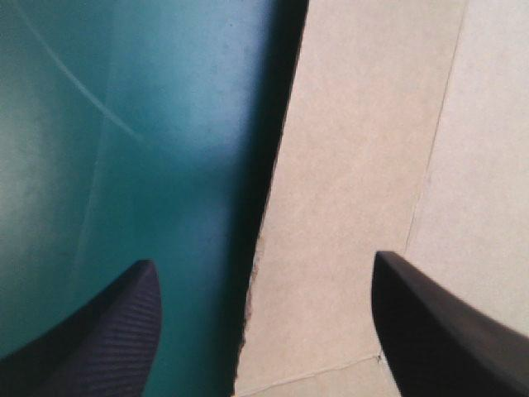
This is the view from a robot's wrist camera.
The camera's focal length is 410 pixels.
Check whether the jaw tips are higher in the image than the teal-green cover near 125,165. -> No
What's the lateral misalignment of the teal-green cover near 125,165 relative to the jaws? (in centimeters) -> 6.2 centimeters to the left
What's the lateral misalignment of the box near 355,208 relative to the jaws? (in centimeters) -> 4.7 centimeters to the right
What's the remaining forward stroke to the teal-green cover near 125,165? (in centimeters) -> About 7.3 centimeters
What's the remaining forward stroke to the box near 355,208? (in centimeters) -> About 8.8 centimeters
